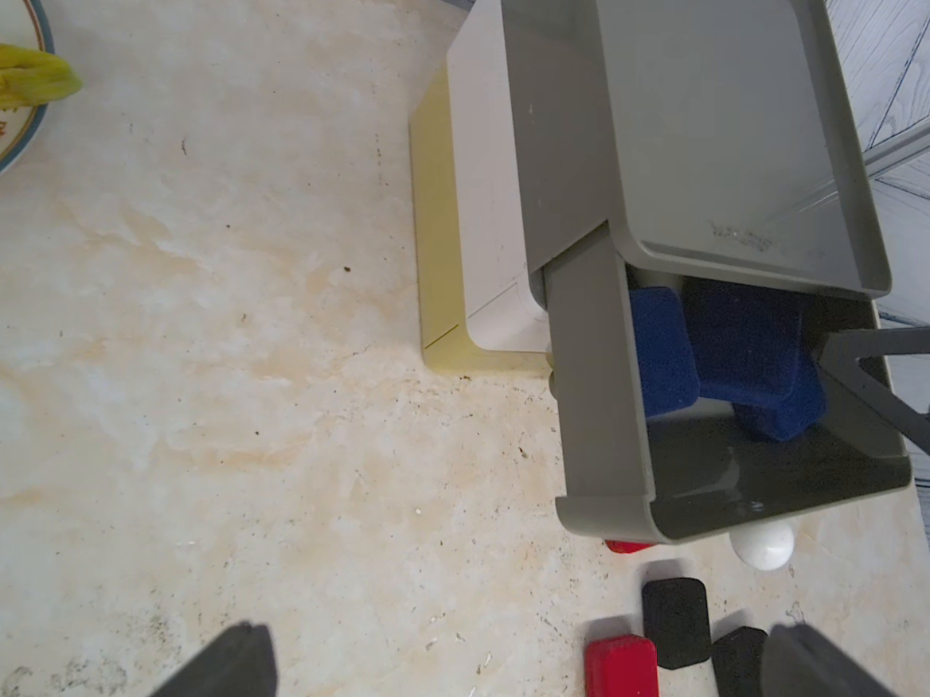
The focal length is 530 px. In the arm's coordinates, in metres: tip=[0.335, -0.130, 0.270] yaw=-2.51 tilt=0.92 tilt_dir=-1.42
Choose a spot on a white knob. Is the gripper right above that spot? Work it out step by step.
White knob: at (768, 555)
Going straight down, the gripper lands at: (272, 561)
Gap right in the image: about 0.190 m
Gap up in the image: about 0.005 m
Image right, in the arm's axes = (cos(yaw), sin(yaw)) = (cos(-2.51), sin(-2.51)) = (-0.807, -0.590)
Image up, in the arm's axes = (-sin(yaw), cos(yaw)) = (0.590, -0.807)
Move = gap right * image right + gap up * image up = 0.190 * (-0.807, -0.590) + 0.005 * (0.590, -0.807) = (-0.150, -0.116) m
New position = tip + move = (0.335, -0.130) + (-0.150, -0.116) = (0.185, -0.246) m
Length of the move = sqrt((-0.150)^2 + (-0.116)^2) = 0.190 m
Lined up (within 0.02 m)? 0.190 >= 0.02, so no
